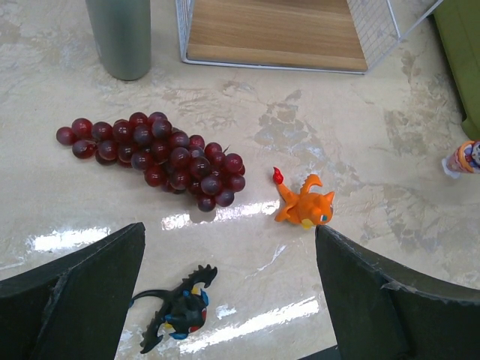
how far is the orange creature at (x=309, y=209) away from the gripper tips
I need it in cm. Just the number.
19.1
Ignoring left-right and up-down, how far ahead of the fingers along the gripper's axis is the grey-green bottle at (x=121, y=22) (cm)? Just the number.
21.8
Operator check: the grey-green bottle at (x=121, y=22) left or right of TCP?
left
